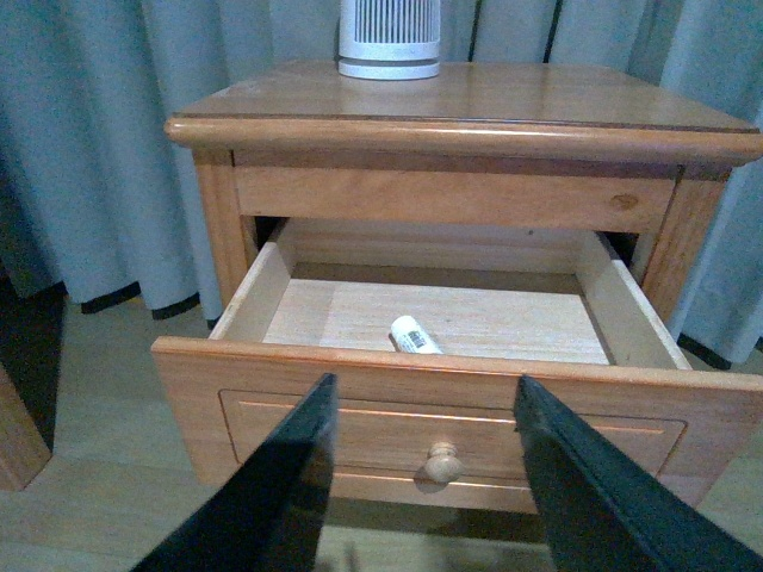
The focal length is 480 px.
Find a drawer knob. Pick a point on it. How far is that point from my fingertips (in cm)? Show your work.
Where the fingertips would meet: pixel (422, 393), depth ≈ 10.2 cm
Drawer knob: pixel (444, 467), depth ≈ 31.0 cm
Forward = object depth − fingertip depth = 31.0 − 10.2 = 20.8 cm
Right of the fingertips ≈ 3.2 cm
Down from the fingertips ≈ 9.3 cm
Total distance = √(forward² + right² + down²) = √(20.8² + 3.2² + 9.3²) = 23.0 cm
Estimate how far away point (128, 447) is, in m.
0.700
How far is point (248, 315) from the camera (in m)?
0.412
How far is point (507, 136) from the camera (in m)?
0.372
